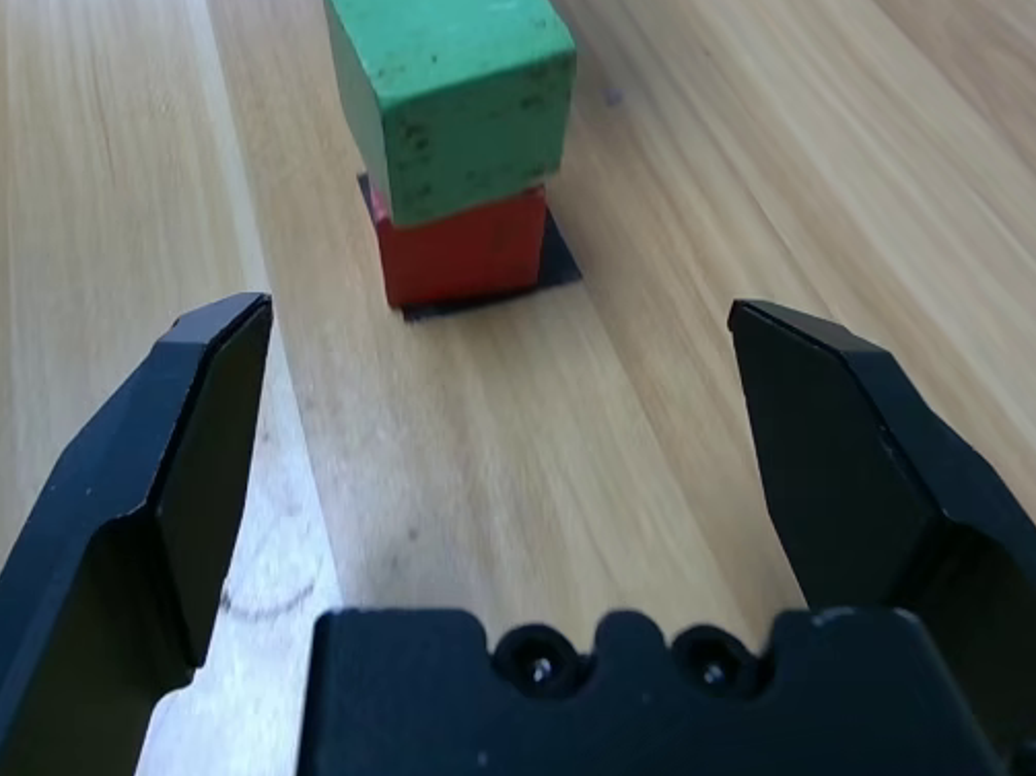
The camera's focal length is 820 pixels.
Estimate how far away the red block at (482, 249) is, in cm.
21.1
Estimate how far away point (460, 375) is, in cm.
20.4
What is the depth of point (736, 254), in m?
0.220
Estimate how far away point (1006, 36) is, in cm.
26.0
